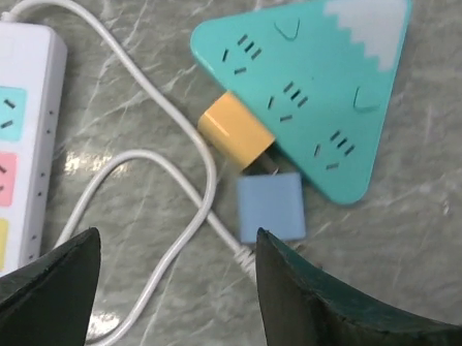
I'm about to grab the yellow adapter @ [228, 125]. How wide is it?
1in.
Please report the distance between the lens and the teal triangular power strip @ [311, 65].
10in.
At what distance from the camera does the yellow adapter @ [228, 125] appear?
10in.
